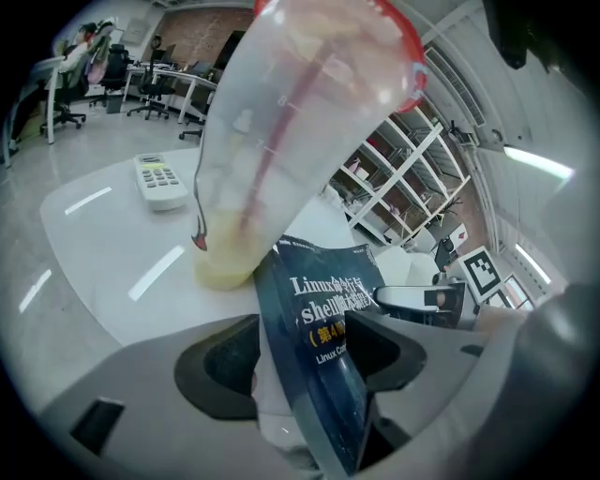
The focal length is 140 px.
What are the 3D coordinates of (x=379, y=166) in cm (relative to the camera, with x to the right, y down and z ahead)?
(127.1, -123.4, 198.0)

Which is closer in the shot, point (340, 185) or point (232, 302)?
point (232, 302)

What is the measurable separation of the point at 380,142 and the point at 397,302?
260.5 cm

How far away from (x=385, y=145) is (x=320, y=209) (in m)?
2.36

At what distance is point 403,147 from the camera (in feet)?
5.07

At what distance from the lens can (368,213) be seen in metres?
2.52

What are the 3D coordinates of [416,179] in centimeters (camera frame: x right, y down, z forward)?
(204.3, -110.5, 197.5)

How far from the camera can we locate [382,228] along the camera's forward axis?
8.665 feet

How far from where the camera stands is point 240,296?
0.456 feet

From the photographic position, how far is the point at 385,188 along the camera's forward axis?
1672 mm

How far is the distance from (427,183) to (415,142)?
0.73m

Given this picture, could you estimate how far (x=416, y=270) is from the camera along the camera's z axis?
483 mm

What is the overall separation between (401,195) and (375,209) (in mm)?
563

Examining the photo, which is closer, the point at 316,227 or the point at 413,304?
the point at 413,304

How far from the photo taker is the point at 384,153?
6.179 feet

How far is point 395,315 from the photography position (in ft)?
0.51

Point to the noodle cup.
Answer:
[281,141]

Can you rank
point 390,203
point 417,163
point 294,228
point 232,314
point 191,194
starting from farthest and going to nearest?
point 390,203 > point 417,163 > point 294,228 > point 191,194 > point 232,314
